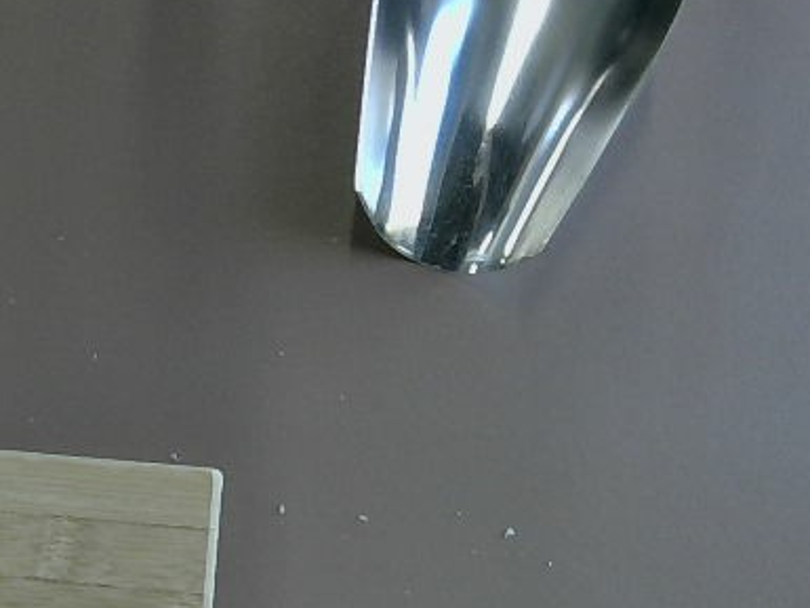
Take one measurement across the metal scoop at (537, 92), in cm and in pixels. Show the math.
Physical size ≈ 8.8 cm
Edge pixels: (365, 74), (631, 102)
Apparent size = √((631 − 365)² + (102 − 74)²) = 267 px
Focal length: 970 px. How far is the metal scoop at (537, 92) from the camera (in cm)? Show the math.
Distance = focal length × physical size ÷ apparent size = 970 × 8.8 ÷ 267 = 32.0 cm
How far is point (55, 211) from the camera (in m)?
0.354
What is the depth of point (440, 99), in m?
0.329
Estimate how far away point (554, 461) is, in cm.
34.6
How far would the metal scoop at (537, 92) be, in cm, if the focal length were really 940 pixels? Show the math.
Distance = focal length × physical size ÷ apparent size = 940 × 8.8 ÷ 267 = 31.0 cm
